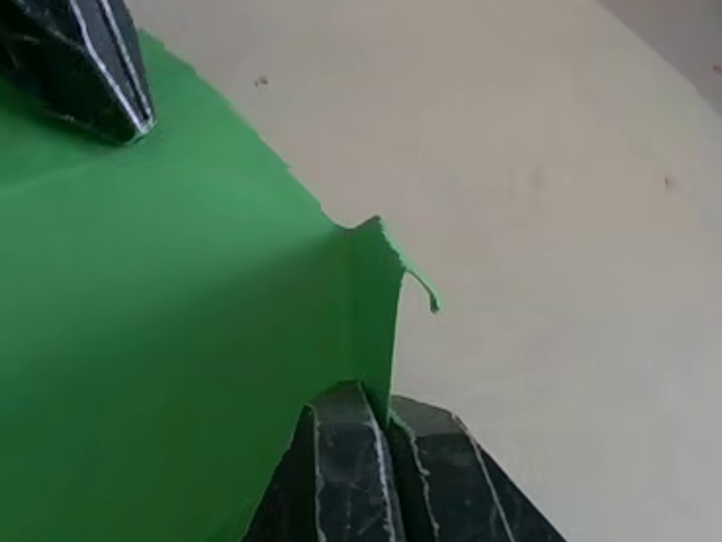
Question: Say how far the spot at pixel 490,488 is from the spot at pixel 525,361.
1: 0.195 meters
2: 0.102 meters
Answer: 2

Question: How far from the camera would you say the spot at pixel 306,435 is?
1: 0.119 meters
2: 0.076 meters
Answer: 2

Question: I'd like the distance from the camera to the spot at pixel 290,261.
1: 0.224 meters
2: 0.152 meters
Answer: 2

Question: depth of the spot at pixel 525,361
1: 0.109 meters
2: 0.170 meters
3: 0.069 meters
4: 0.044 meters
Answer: 2

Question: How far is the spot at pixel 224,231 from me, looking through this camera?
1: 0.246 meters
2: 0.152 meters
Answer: 2

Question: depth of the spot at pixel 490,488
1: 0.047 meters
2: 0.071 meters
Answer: 2

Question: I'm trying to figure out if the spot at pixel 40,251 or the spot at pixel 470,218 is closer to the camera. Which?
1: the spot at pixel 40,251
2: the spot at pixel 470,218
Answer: 1

